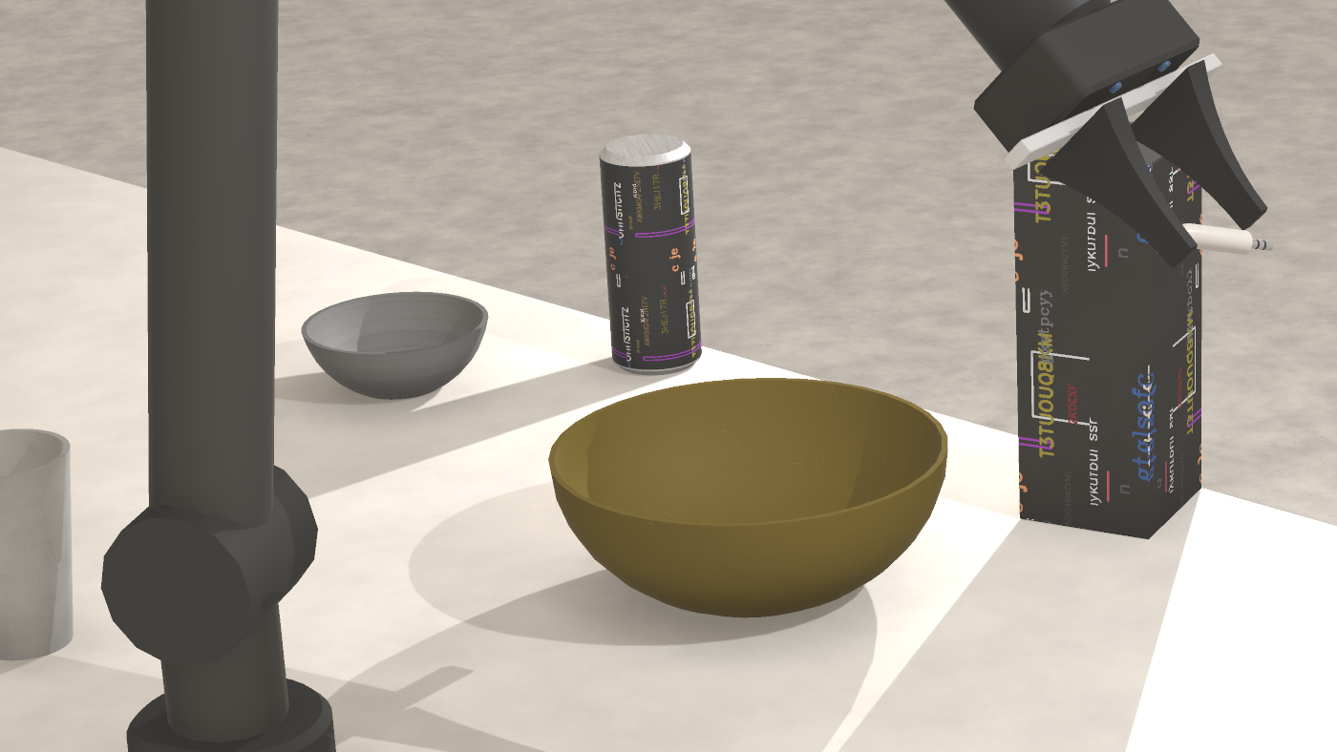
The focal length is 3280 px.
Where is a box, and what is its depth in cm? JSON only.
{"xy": [1105, 358], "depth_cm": 163.7}
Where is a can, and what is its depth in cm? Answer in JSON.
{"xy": [650, 254], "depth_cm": 189.3}
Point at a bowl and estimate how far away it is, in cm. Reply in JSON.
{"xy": [396, 327], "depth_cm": 196.6}
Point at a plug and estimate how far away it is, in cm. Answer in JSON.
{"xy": [1225, 240], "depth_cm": 123.5}
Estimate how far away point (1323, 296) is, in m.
4.218
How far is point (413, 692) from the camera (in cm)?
153.8
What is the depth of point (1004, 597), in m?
1.602
